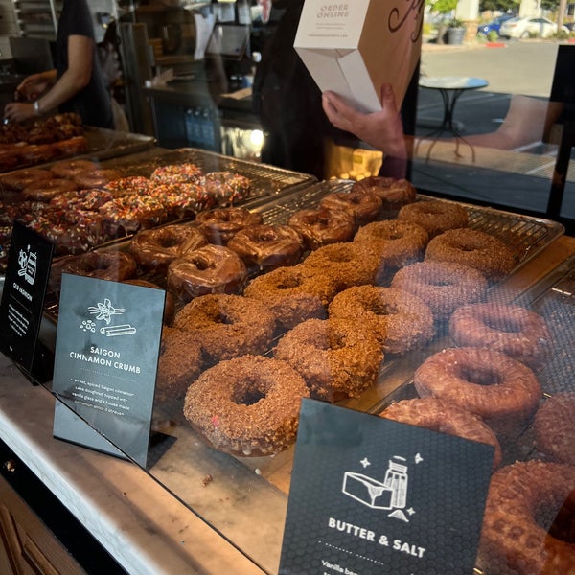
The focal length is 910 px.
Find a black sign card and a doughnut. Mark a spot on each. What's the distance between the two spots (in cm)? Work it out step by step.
Black sign card: at (107, 360), depth ~ 71.5 cm
Doughnut: at (480, 383), depth ~ 74.9 cm
Offset across the image ~ 29.9 cm
Depth offset = 74.9 - 71.5 = 3.4 cm
Total distance = sqrt(offset across the image**2 + depth offset**2) = sqrt(29.9**2 + 3.4**2) = 30.1 cm
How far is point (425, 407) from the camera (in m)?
0.687
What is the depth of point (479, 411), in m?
0.700
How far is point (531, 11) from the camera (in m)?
0.821
